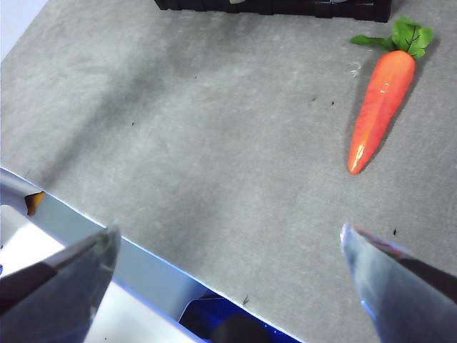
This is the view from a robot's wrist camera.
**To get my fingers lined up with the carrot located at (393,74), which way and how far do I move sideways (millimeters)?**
165 mm to the right

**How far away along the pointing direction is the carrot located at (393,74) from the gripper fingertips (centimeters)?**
23.3 cm

